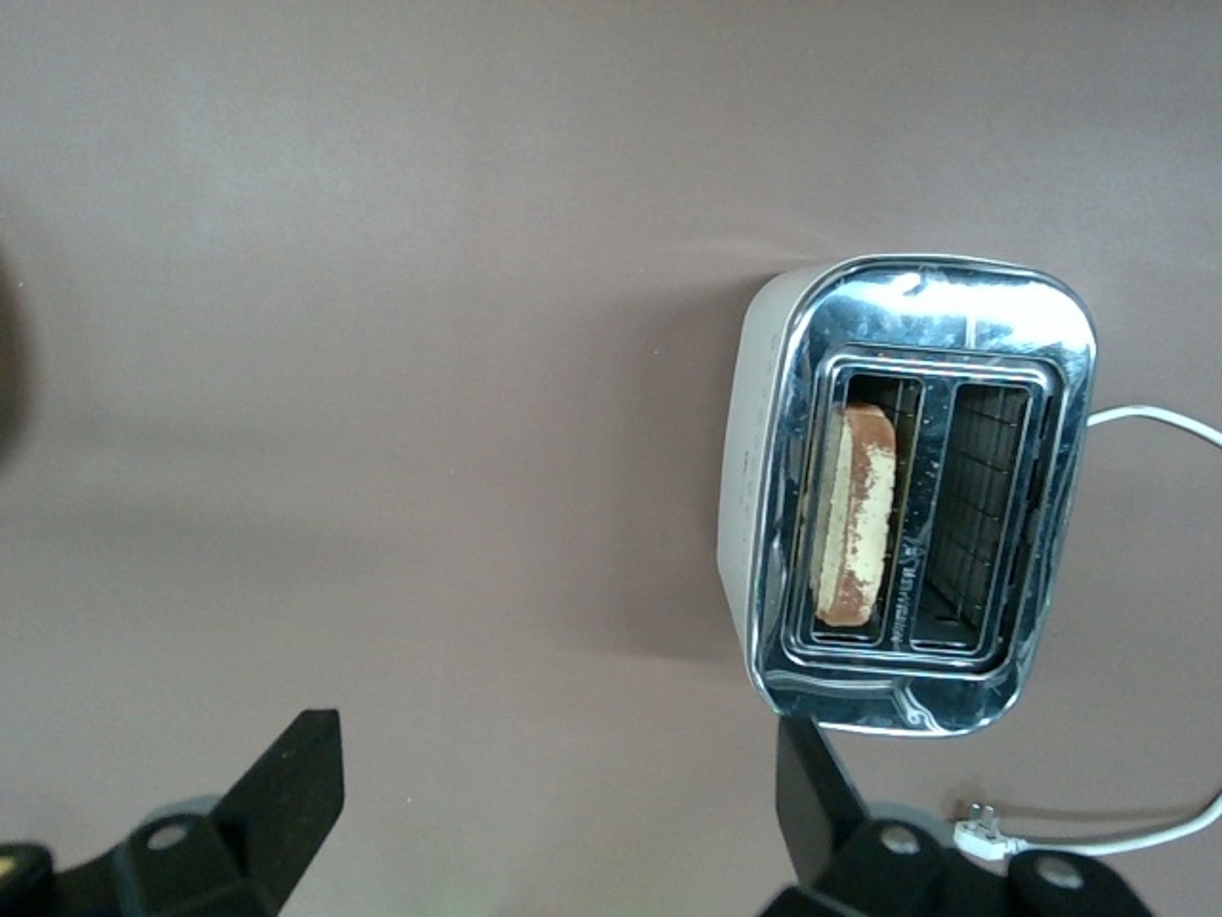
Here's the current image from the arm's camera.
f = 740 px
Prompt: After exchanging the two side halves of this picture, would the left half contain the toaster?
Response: yes

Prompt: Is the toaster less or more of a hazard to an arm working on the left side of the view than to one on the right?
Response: less

